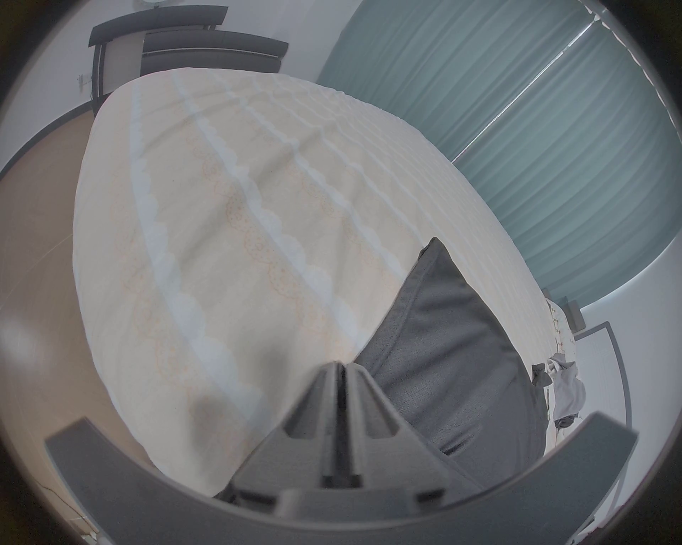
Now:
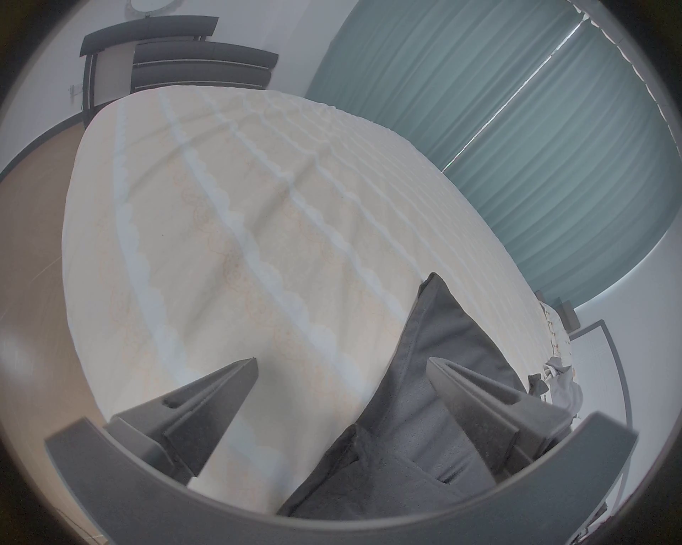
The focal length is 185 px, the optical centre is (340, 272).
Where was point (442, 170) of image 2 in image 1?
[452, 161]
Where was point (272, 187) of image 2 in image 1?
[278, 150]
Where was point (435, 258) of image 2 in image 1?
[438, 231]
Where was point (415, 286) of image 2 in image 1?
[415, 251]
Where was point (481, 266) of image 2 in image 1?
[485, 249]
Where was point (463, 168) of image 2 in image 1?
[472, 160]
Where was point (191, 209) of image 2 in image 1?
[201, 162]
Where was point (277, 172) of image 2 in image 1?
[283, 139]
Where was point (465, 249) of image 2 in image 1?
[470, 230]
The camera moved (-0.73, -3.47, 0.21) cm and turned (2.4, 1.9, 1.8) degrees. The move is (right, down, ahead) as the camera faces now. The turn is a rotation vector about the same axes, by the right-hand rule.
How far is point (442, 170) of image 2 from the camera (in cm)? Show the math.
Match in image 1: (452, 161)
Lens distortion: too large to triangulate
Depth ≈ 124.3 cm
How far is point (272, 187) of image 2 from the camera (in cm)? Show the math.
Match in image 1: (278, 150)
Lens distortion: too large to triangulate
Depth ≈ 16.9 cm
